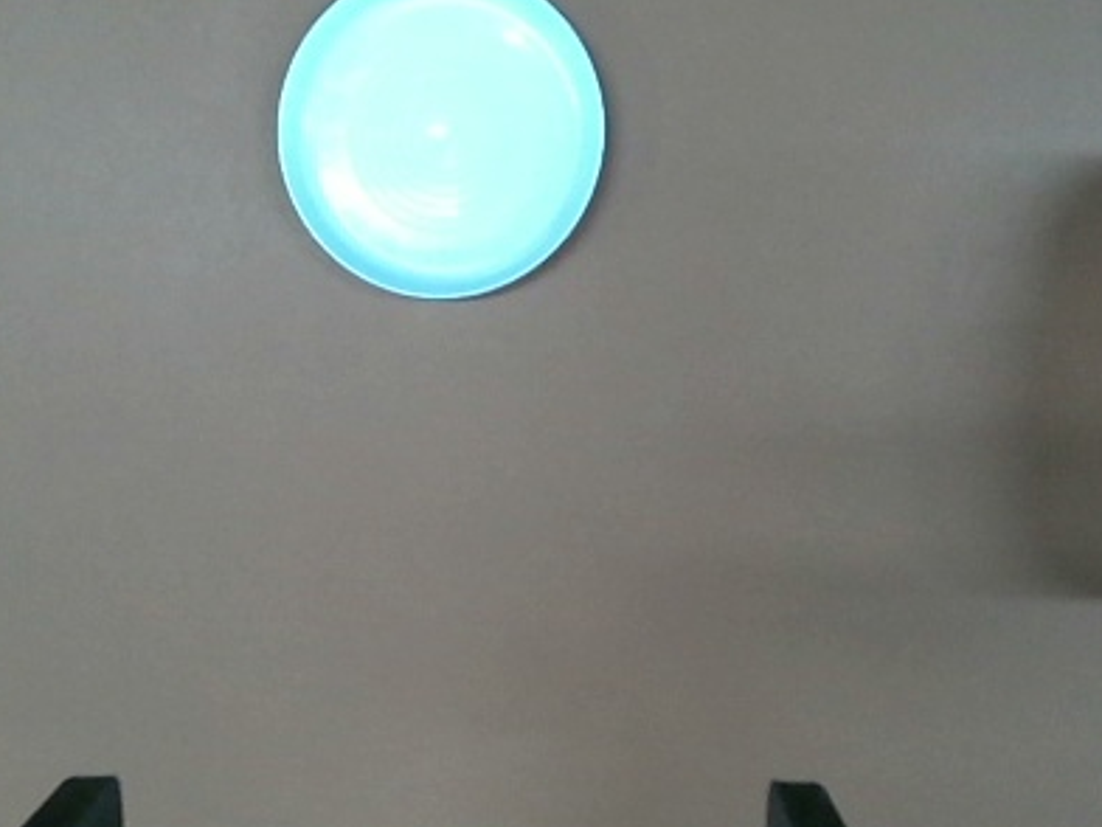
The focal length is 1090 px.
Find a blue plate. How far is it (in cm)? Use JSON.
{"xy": [442, 127], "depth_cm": 62.3}
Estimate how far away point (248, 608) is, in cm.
67.4
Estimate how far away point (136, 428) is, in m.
0.66
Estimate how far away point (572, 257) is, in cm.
63.4
